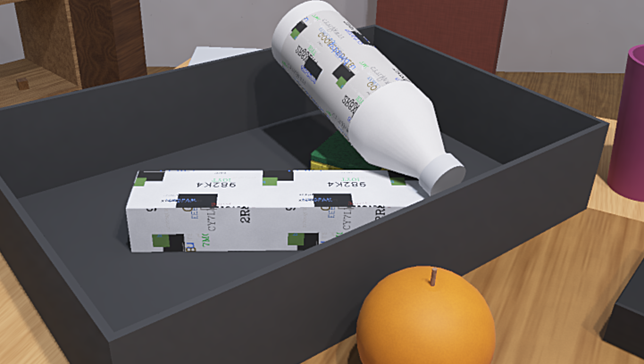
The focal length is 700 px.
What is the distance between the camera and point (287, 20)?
540mm

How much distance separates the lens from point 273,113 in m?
0.642

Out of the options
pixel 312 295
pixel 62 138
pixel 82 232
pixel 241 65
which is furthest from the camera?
pixel 241 65

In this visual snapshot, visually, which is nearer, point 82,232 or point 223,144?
point 82,232

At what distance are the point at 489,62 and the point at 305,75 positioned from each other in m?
1.959

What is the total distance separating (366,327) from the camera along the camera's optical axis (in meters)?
0.353

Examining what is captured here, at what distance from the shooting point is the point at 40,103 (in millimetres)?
503

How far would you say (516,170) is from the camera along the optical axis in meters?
0.450

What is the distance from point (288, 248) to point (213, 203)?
0.198 ft

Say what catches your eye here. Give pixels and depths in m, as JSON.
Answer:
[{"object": "box", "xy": [259, 207], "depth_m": 0.459}, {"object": "bottle", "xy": [364, 95], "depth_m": 0.484}]

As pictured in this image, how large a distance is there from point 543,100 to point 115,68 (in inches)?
49.06

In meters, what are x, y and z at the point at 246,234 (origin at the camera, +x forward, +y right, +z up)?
(0.469, -0.051, -0.035)

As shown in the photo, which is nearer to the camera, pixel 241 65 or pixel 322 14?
pixel 322 14

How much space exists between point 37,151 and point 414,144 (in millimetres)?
275

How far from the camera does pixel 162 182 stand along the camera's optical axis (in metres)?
0.480

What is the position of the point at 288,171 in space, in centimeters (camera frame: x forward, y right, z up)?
(49.8, -2.4, 0.7)

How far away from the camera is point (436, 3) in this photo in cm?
233.4

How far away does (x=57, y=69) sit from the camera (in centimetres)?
143.9
